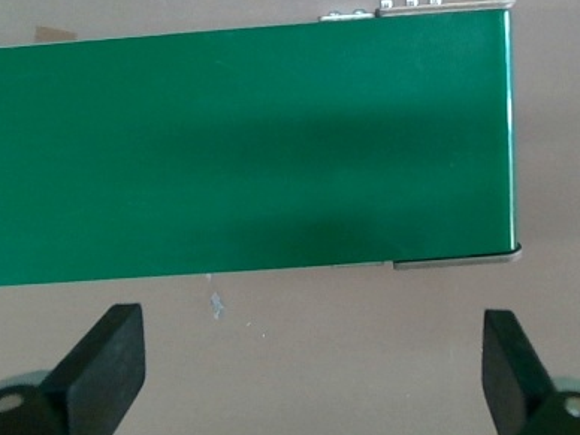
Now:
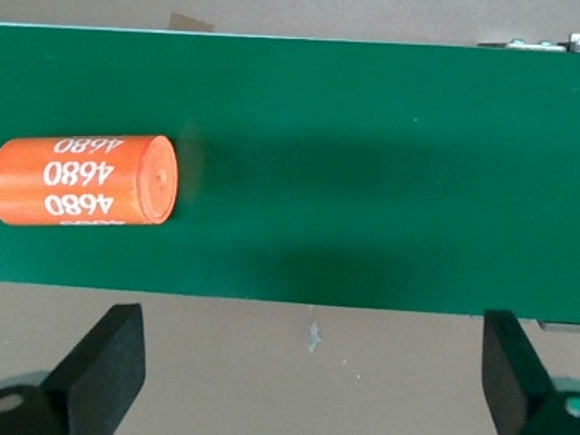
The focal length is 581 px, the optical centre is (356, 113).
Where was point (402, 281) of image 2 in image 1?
[263, 243]
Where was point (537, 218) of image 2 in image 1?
[374, 171]
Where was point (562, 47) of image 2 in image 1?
[372, 13]
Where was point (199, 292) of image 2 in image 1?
[85, 277]
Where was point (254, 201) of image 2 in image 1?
[119, 189]
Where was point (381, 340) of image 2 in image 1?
[279, 299]
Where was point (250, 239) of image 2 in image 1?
[121, 224]
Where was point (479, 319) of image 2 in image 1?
[364, 268]
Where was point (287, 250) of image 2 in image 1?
[156, 229]
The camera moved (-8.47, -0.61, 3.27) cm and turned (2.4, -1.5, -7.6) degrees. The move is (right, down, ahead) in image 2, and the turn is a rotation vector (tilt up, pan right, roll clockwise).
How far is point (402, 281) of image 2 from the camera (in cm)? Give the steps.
Match in image 1: (263, 243)
Lens distortion: small
Corrected for the turn = (263, 243) rotated by (-2.4, 1.5, 7.6) degrees = (260, 256)
Shift in x = 260 - 402 = -142 px
Pixels from centre = 260 - 356 = -96 px
Depth = (focal length * move right - pixels from centre * move ahead) / shift = (581 * (-8.47) - (-96) * 3.27) / (-142) = (-4921.07 - (-313.92)) / (-142) = -4607.15 / (-142) = 32.4 cm
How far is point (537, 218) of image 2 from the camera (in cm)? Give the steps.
Match in image 1: (374, 171)
Lens distortion: small
Corrected for the turn = (374, 171) rotated by (-2.4, 1.5, 7.6) degrees = (380, 199)
Shift in x = 380 - 537 = -157 px
Pixels from centre = 380 - 356 = 24 px
Depth = (focal length * move right - pixels from centre * move ahead) / shift = (581 * (-8.47) - 24 * 3.27) / (-157) = (-4921.07 - 78.48) / (-157) = -4999.55 / (-157) = 31.8 cm
